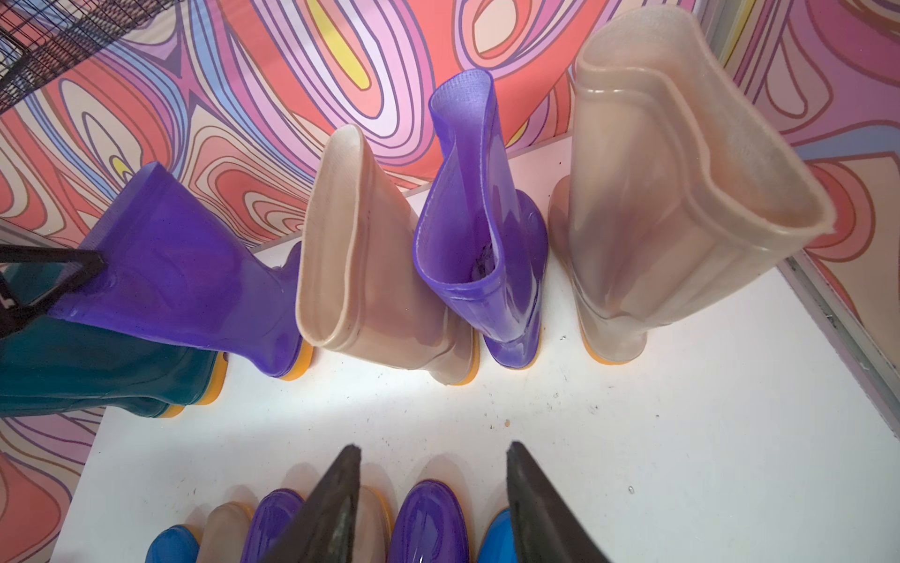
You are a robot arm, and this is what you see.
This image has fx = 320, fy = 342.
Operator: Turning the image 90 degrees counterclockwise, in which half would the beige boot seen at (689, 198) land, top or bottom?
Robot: Top
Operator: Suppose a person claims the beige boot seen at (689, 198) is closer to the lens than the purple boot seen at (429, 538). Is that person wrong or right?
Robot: Right
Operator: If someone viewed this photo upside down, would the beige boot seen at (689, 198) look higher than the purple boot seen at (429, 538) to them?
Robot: No
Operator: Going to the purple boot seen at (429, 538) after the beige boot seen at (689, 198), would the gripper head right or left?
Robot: Left
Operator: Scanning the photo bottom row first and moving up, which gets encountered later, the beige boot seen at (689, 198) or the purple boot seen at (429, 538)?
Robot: The beige boot
